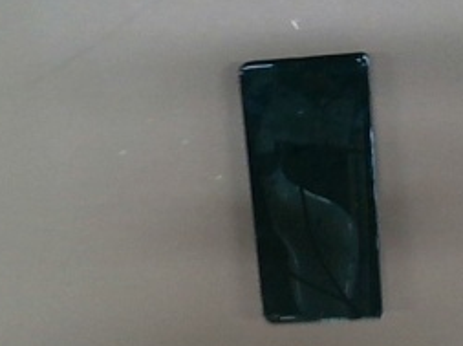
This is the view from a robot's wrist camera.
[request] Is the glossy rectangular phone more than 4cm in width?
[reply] yes
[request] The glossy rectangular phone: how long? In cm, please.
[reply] 15.7
